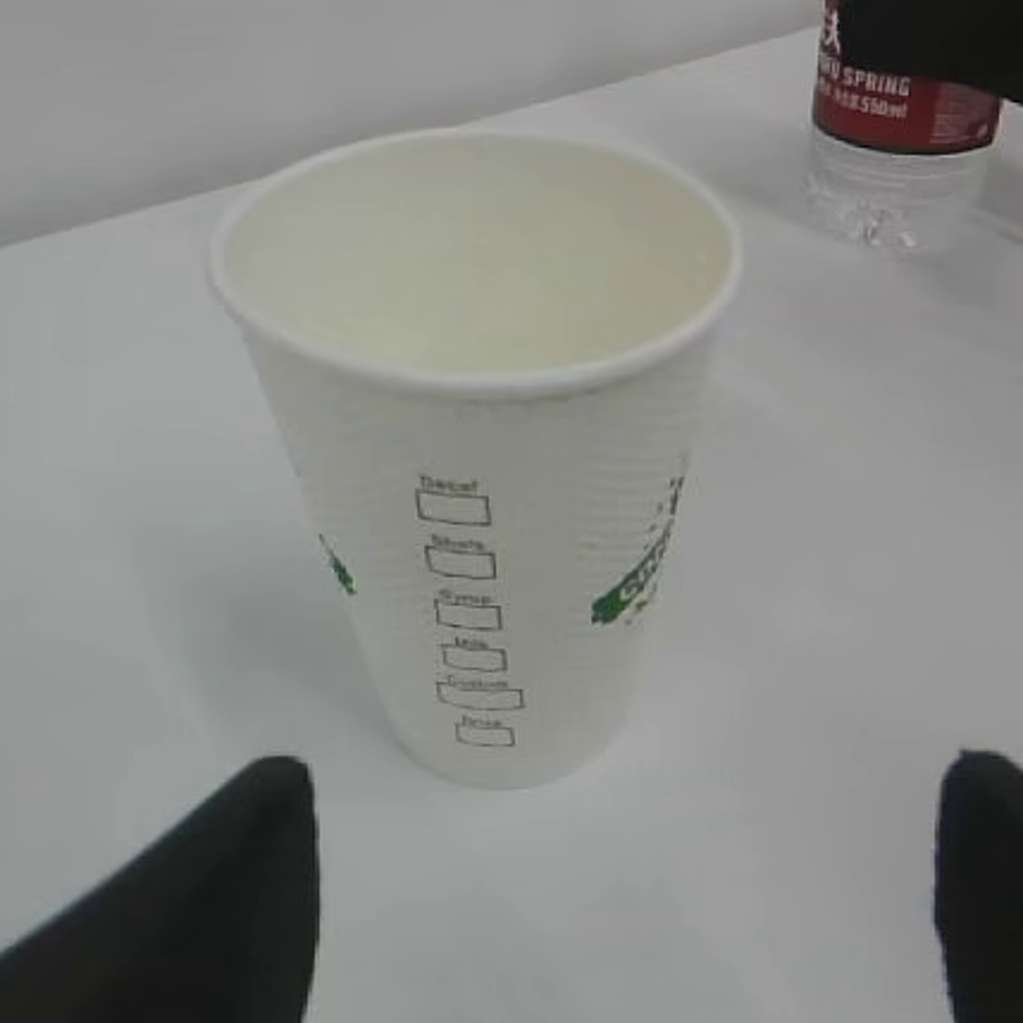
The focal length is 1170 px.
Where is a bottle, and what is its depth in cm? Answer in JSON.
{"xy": [900, 141], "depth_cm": 40.8}
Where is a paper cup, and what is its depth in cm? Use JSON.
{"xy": [475, 311], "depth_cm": 24.7}
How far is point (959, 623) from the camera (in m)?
0.297
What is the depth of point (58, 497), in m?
0.330
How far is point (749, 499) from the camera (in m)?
0.333
